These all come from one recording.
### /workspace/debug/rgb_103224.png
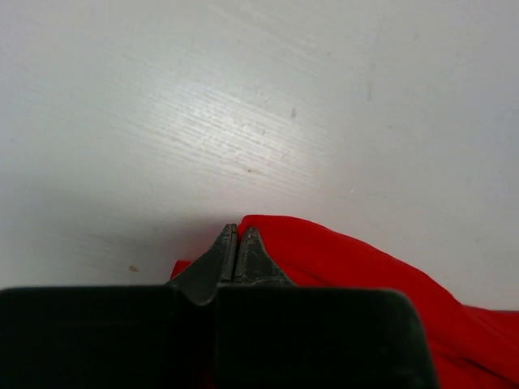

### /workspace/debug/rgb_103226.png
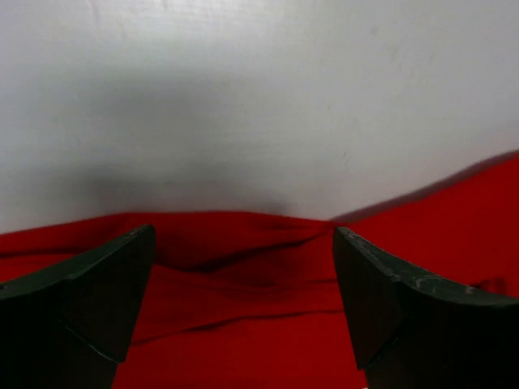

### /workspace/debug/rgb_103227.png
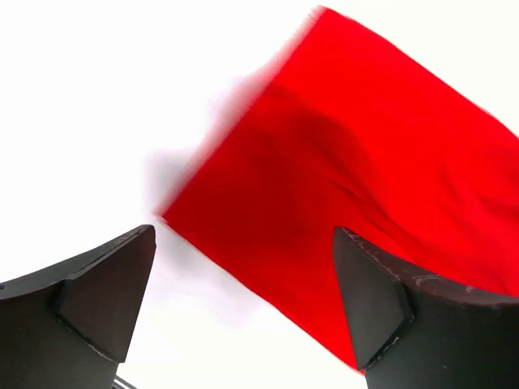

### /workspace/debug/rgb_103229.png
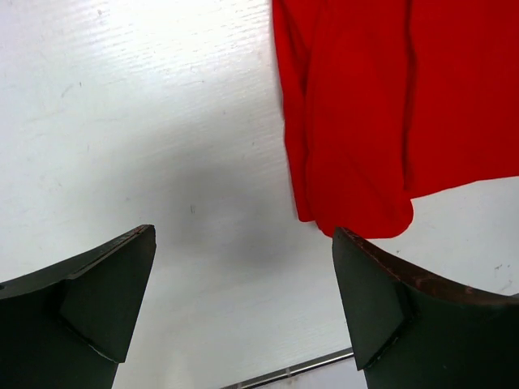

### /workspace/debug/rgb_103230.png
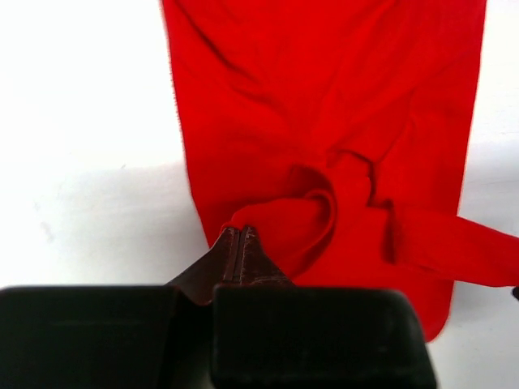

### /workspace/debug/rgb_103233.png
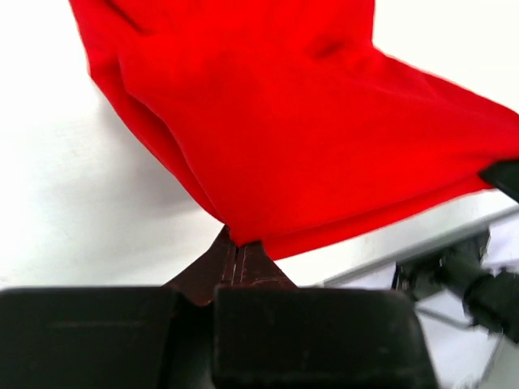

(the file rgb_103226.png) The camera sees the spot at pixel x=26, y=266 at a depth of 0.167 meters.
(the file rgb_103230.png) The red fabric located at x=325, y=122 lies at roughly 0.231 meters from the camera.
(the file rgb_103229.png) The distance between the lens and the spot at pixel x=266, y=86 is 0.221 meters.
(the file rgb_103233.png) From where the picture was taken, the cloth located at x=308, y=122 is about 0.232 meters away.
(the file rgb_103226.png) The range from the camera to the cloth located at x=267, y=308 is 0.213 meters.
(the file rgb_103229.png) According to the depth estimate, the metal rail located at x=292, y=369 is 0.331 meters from the camera.
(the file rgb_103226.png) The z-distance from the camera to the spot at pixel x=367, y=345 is 0.103 meters.
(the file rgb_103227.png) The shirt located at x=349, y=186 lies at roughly 0.198 meters from the camera.
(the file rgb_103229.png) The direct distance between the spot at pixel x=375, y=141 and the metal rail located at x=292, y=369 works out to 0.246 meters.
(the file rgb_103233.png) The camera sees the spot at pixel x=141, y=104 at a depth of 0.220 meters.
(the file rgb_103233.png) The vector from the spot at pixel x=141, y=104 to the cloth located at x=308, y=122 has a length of 0.119 meters.
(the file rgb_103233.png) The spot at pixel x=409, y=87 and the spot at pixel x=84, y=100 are 0.248 meters apart.
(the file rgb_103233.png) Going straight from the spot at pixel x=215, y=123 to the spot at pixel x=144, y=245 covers 0.146 meters.
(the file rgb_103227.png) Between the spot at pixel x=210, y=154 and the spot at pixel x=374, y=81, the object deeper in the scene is the spot at pixel x=210, y=154.
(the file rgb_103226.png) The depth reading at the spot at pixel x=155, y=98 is 0.155 meters.
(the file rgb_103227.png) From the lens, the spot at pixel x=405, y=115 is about 0.181 meters away.
